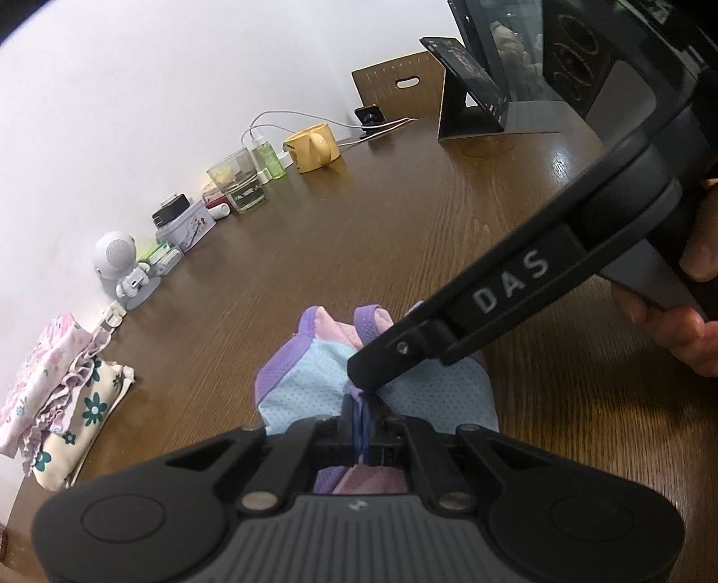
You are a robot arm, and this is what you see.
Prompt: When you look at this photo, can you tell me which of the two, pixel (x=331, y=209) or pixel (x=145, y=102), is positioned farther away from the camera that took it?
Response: pixel (x=145, y=102)

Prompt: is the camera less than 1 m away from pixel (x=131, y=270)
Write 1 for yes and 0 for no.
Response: 1

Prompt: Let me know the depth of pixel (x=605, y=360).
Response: approx. 0.140 m

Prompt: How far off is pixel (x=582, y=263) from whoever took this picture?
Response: approx. 0.063 m

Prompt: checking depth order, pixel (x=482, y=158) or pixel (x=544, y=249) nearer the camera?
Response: pixel (x=544, y=249)

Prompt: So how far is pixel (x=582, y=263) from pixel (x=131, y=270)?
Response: approx. 0.612 m

